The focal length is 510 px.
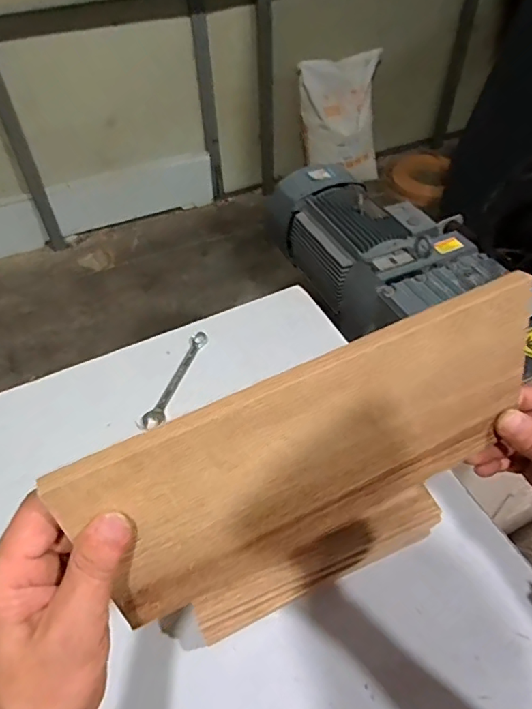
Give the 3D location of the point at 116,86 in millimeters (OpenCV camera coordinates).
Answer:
(-700, -1252, 2374)

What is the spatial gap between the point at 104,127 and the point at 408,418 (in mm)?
2576

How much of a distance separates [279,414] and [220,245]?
2.44 meters

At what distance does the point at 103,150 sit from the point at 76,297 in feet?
2.45

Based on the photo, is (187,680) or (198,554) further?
(187,680)

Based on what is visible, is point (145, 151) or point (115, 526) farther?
point (145, 151)

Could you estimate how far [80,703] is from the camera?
233 millimetres

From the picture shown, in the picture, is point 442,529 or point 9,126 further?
point 9,126

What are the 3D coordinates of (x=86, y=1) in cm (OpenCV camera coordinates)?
(-74.9, -147.1, 211.8)

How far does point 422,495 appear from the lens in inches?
23.23

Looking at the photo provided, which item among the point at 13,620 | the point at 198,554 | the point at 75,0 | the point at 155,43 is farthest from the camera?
the point at 155,43

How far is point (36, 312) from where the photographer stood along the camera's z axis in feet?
8.07

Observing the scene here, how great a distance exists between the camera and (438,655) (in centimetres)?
56.8

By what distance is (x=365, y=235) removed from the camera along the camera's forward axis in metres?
1.05

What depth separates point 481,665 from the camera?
56.0 cm

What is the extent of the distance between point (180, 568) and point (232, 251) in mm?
2413

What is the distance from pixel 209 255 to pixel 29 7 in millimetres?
1230

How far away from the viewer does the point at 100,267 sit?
2.54 m

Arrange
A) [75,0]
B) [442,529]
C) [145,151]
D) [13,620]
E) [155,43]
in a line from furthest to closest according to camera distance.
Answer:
[145,151], [155,43], [75,0], [442,529], [13,620]

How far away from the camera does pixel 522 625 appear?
23.02 inches

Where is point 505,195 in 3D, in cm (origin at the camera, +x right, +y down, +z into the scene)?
(47.3, -31.4, 100.3)

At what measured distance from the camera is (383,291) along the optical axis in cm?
86.0

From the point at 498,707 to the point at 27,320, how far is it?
2.44 metres
